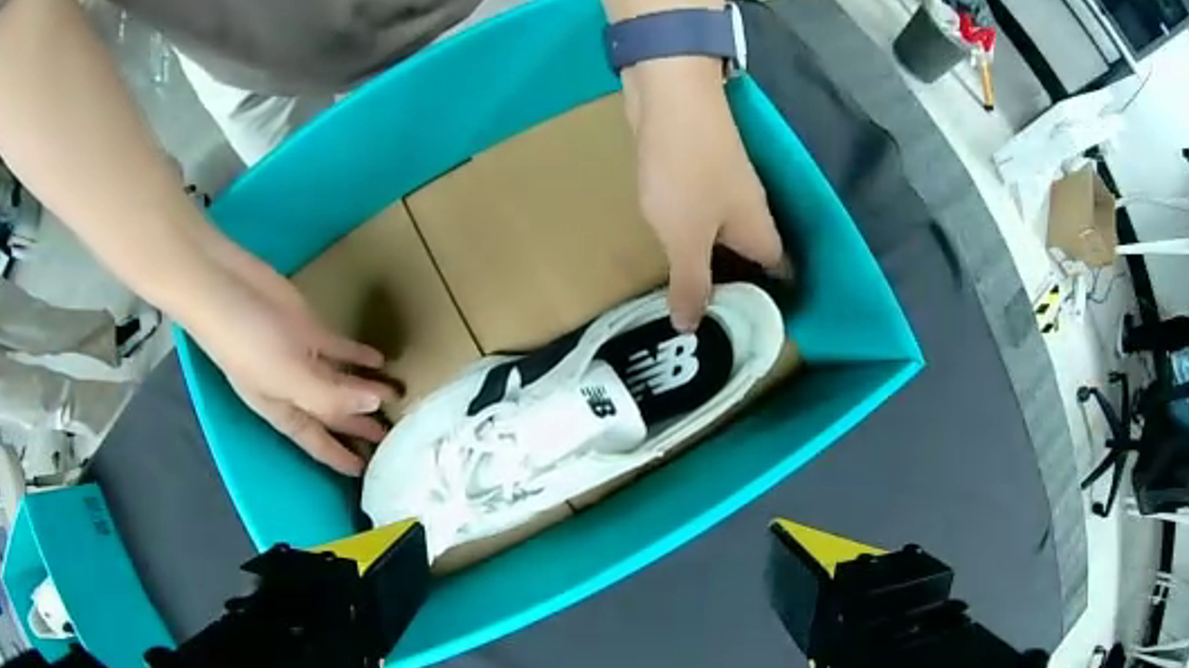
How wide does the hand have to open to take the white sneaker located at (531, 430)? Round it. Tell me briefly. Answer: Roughly 9 cm.
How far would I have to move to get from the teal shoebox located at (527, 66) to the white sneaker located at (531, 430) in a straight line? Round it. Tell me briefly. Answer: approx 24 cm
